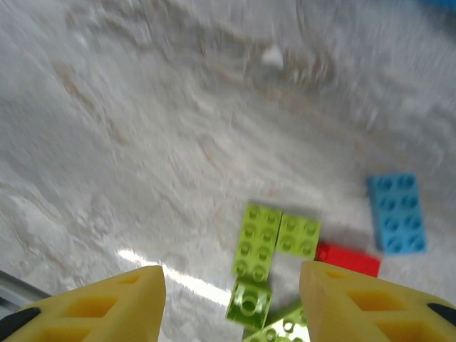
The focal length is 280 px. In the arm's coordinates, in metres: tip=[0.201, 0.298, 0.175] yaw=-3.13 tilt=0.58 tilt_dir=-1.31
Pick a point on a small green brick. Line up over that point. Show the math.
Small green brick: pixel (261, 220)
Going straight down, the gripper lands at: (259, 232)
Error right in the image ≈ 0.002 m
Error up in the image ≈ 0.010 m
Image right, in the arm's axes = (cos(yaw), sin(yaw)) = (cos(-3.13), sin(-3.13)) = (-1.000, -0.012)
Image up, in the arm's axes = (-sin(yaw), cos(yaw)) = (0.012, -1.000)
Move = error right × image right + error up × image up = 0.002 × (-1.000, -0.012) + 0.010 × (0.012, -1.000) = (-0.002, -0.010) m
Goal = tip + move = (0.201, 0.298) + (-0.002, -0.010) = (0.199, 0.288) m
Distance to move = √((-0.002)² + (-0.010)²) = 0.010 m
Lined up before moving (within 0.02 m)? 0.010 < 0.02, so yes
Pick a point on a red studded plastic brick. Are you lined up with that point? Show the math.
Red studded plastic brick: pixel (355, 260)
Going straight down, the gripper lands at: (259, 232)
Error right in the image ≈ 0.072 m
Error up in the image ≈ -0.020 m
Image right, in the arm's axes = (cos(yaw), sin(yaw)) = (cos(-3.13), sin(-3.13)) = (-1.000, -0.012)
Image up, in the arm's axes = (-sin(yaw), cos(yaw)) = (0.012, -1.000)
Move = error right × image right + error up × image up = 0.072 × (-1.000, -0.012) + (-0.020) × (0.012, -1.000) = (-0.072, 0.019) m
Goal = tip + move = (0.201, 0.298) + (-0.072, 0.019) = (0.129, 0.317) m
Distance to move = √((-0.072)² + 0.019²) = 0.074 m
Lined up (within 0.02 m)? 0.074 ≥ 0.02, so no
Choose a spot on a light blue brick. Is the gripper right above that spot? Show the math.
Light blue brick: pixel (393, 192)
Going straight down, the gripper lands at: (259, 232)
Error right in the image ≈ 0.107 m
Error up in the image ≈ 0.031 m
Image right, in the arm's axes = (cos(yaw), sin(yaw)) = (cos(-3.13), sin(-3.13)) = (-1.000, -0.012)
Image up, in the arm's axes = (-sin(yaw), cos(yaw)) = (0.012, -1.000)
Move = error right × image right + error up × image up = 0.107 × (-1.000, -0.012) + 0.031 × (0.012, -1.000) = (-0.107, -0.032) m
Goal = tip + move = (0.201, 0.298) + (-0.107, -0.032) = (0.094, 0.266) m
Distance to move = √((-0.107)² + (-0.032)²) = 0.112 m
Lined up (within 0.02 m)? 0.112 ≥ 0.02, so no
